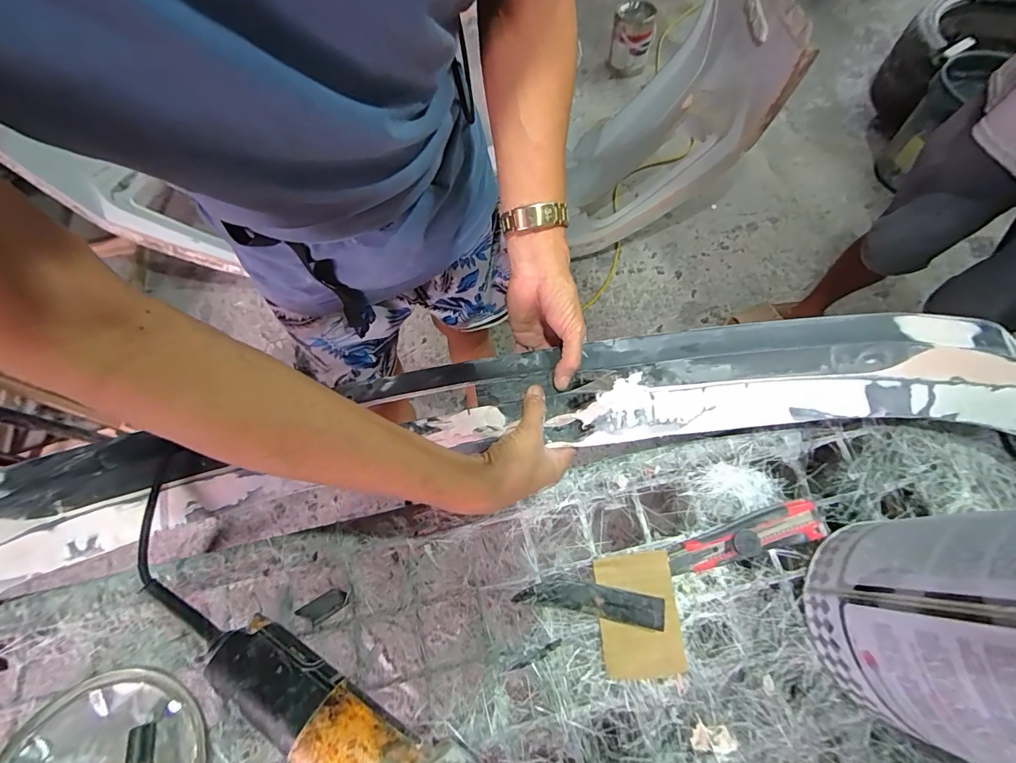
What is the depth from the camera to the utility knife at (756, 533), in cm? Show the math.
Edge pixels: (668, 558), (821, 516)
Real size across the line of sight ~ 14.7 cm
Size in pixels = sqrt((821 - 668)**2 + (558 - 516)**2) = 159 px
Focal length ~ 430 px
Depth = focal length * real size / size in pixels = 430 * 14.7 / 159 = 39.8 cm
